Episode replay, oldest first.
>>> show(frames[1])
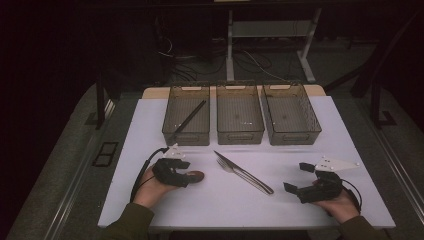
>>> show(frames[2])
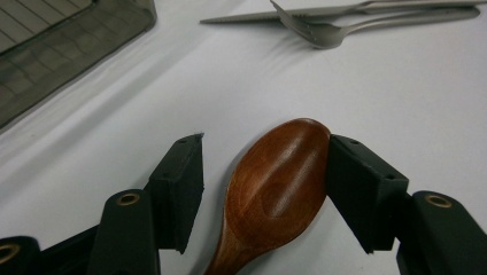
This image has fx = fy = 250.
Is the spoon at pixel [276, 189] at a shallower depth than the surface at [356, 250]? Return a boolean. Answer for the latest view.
true
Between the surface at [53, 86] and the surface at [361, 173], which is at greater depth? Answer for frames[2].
the surface at [53, 86]
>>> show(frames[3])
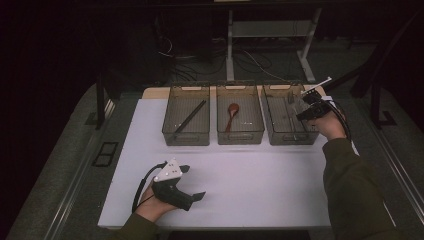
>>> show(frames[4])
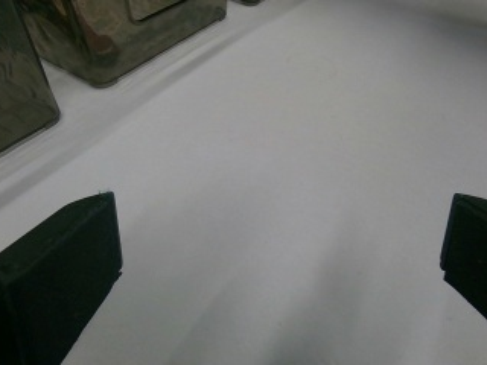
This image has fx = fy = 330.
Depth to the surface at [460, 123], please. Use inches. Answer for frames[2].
6.0 inches
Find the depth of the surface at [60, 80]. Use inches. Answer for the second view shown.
5.1 inches
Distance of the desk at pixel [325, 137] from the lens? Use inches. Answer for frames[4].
8.1 inches
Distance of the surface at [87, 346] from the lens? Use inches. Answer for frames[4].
4.8 inches
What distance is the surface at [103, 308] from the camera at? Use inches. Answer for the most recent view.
5.2 inches
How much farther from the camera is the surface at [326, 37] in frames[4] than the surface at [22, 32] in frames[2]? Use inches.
6.1 inches
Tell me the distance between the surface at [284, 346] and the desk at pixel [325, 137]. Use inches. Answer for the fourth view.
5.0 inches
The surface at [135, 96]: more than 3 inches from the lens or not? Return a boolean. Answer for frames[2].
true
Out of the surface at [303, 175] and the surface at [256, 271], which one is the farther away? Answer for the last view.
the surface at [303, 175]
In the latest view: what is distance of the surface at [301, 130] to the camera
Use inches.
8.3 inches
